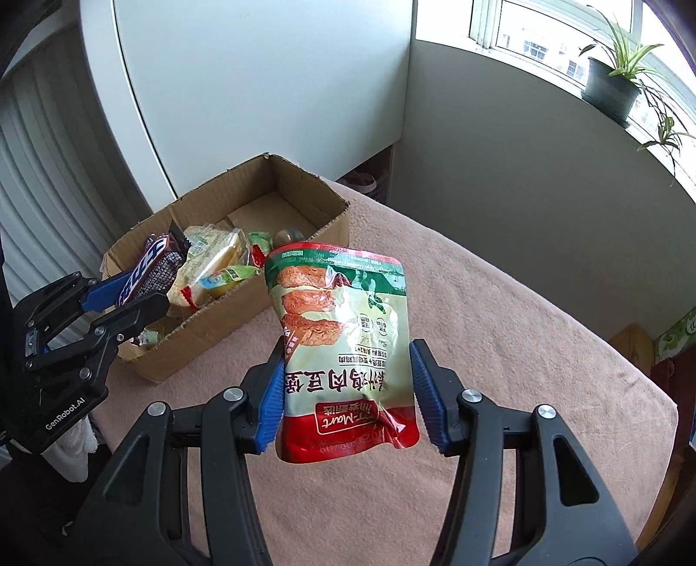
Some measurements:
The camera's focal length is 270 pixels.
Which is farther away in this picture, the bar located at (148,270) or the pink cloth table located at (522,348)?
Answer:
Of the bar located at (148,270) and the pink cloth table located at (522,348), the one farther from the camera is the pink cloth table.
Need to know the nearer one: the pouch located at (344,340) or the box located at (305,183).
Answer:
Looking at the pouch located at (344,340) and the box located at (305,183), what sits nearer the lens is the pouch.
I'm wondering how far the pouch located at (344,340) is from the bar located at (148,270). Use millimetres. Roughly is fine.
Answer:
The distance of the bar located at (148,270) from the pouch located at (344,340) is about 123 millimetres.
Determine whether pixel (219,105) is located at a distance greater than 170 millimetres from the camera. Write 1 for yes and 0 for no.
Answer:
1
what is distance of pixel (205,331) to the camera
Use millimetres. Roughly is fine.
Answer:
The estimated depth of pixel (205,331) from the camera is 207 millimetres.
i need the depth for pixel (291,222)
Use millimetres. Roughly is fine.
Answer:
The distance from the camera to pixel (291,222) comes out to 323 millimetres.
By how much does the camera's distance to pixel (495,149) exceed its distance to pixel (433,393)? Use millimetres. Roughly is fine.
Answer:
Along the optical axis, pixel (495,149) is offset behind pixel (433,393) by 469 millimetres.
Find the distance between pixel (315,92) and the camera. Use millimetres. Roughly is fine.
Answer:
Relative to the camera, pixel (315,92) sits at a depth of 393 millimetres.
